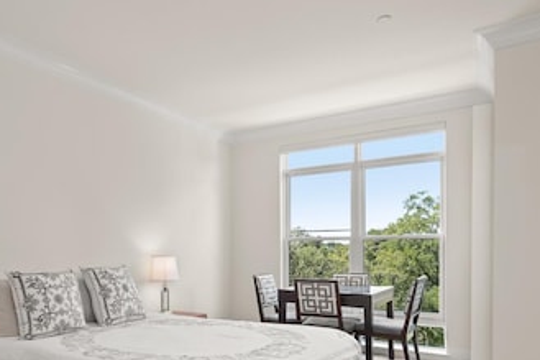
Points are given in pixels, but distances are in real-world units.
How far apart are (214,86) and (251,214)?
2123mm

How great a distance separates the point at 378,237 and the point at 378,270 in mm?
384

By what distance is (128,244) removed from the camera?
4.35 m

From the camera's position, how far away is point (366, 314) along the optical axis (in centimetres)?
424

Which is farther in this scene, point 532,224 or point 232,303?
point 232,303

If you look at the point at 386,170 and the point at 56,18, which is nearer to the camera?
the point at 56,18

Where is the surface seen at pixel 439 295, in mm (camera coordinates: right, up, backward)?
(1778, -1270, -5263)

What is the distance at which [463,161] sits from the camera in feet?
17.2

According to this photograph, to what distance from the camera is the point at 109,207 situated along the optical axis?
4173 millimetres

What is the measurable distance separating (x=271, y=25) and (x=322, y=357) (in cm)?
229

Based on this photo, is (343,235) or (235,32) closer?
(235,32)

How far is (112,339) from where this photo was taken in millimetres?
2718

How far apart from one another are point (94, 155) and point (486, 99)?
3877 mm

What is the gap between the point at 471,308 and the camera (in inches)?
186

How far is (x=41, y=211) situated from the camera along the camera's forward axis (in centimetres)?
348

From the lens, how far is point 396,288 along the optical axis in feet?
17.9

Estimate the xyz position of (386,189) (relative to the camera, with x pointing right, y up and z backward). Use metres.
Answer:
(1.28, -0.15, -5.66)

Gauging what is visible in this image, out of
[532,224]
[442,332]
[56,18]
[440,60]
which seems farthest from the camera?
[442,332]

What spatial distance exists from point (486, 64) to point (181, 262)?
11.2ft

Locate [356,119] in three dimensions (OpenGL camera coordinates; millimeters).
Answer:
(940, 660, -5707)

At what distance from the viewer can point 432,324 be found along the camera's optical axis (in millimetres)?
5202

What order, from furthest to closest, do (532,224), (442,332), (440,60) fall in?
(442,332)
(440,60)
(532,224)

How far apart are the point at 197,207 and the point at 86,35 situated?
2.64 meters
